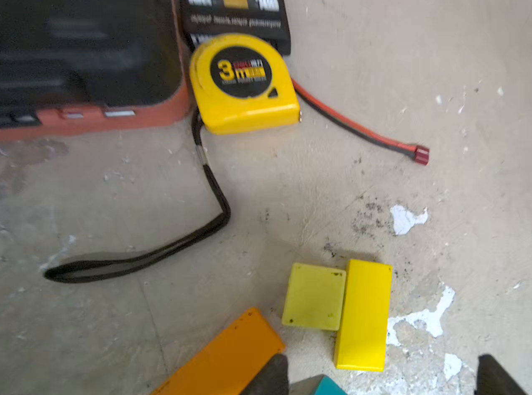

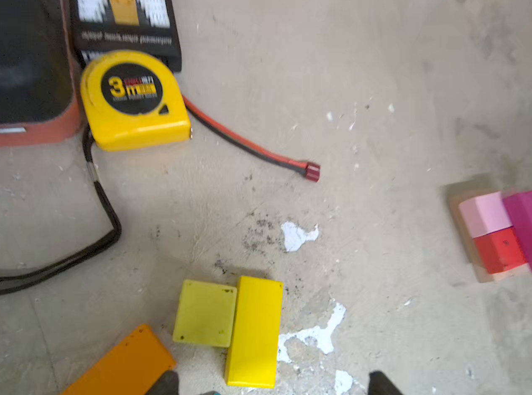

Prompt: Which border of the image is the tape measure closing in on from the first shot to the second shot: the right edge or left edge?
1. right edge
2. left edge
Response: 2

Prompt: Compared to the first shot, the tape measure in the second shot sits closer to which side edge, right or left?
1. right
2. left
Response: 2

